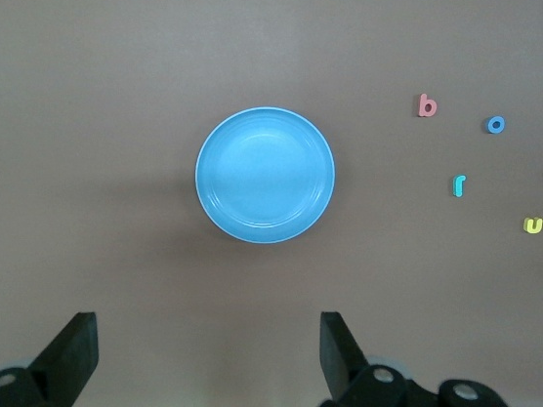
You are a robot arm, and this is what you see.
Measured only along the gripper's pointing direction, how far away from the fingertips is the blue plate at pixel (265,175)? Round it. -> 15 in
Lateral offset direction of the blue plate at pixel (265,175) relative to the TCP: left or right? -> Right
